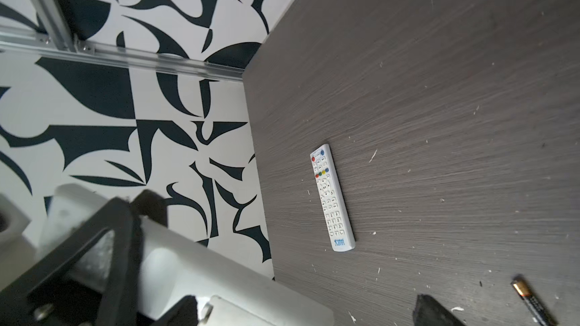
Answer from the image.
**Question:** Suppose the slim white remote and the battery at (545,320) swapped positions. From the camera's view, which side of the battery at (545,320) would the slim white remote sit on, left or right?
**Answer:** right

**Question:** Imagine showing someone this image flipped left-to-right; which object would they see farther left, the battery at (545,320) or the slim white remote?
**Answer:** the battery

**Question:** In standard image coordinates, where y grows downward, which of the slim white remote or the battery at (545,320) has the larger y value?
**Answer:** the battery

